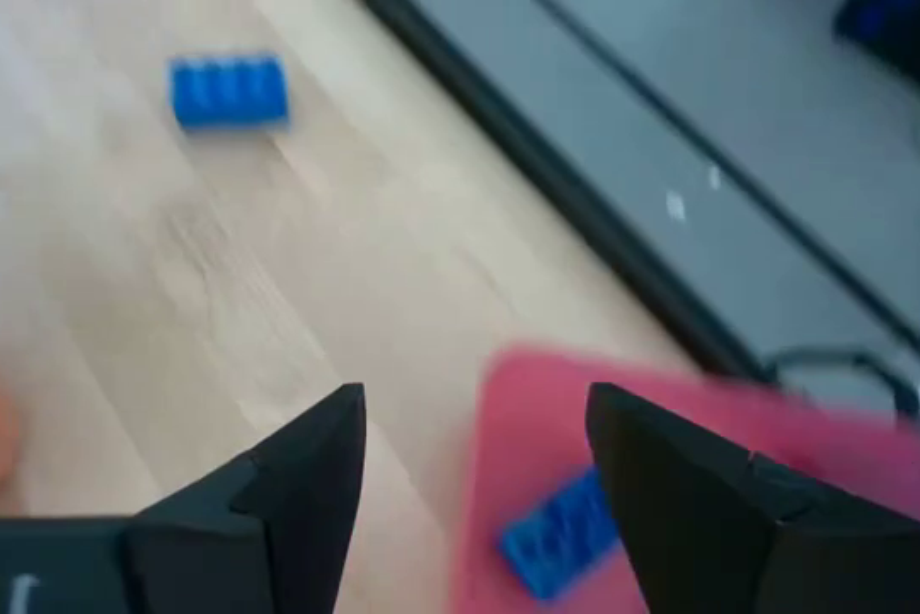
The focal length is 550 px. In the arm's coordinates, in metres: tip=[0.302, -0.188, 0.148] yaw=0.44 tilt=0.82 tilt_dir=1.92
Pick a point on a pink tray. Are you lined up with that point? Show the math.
Pink tray: at (876, 459)
Going straight down, the gripper lands at: (412, 501)
Gap right in the image ≈ 0.187 m
Gap up in the image ≈ 0.012 m
Image right, in the arm's axes = (cos(yaw), sin(yaw)) = (cos(0.44), sin(0.44)) = (0.905, 0.426)
Image up, in the arm's axes = (-sin(yaw), cos(yaw)) = (-0.426, 0.905)
Move = gap right · image right + gap up · image up = 0.187 · (0.905, 0.426) + 0.012 · (-0.426, 0.905) = (0.164, 0.091) m
Target = tip + move = (0.302, -0.188) + (0.164, 0.091) = (0.466, -0.097) m
Length of the move = √(0.164² + 0.091²) = 0.188 m
Lined up (within 0.02 m)? 0.188 ≥ 0.02, so no
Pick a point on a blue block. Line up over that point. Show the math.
Blue block: at (554, 544)
Going straight down, the gripper lands at: (412, 501)
Gap right in the image ≈ 0.057 m
Gap up in the image ≈ -0.019 m
Image right, in the arm's axes = (cos(yaw), sin(yaw)) = (cos(0.44), sin(0.44)) = (0.905, 0.426)
Image up, in the arm's axes = (-sin(yaw), cos(yaw)) = (-0.426, 0.905)
Move = gap right · image right + gap up · image up = 0.057 · (0.905, 0.426) + (-0.019) · (-0.426, 0.905) = (0.060, 0.007) m
Target = tip + move = (0.302, -0.188) + (0.060, 0.007) = (0.362, -0.181) m
Length of the move = √(0.060² + 0.007²) = 0.060 m
Lined up already (within 0.02 m)? 0.060 ≥ 0.02, so no
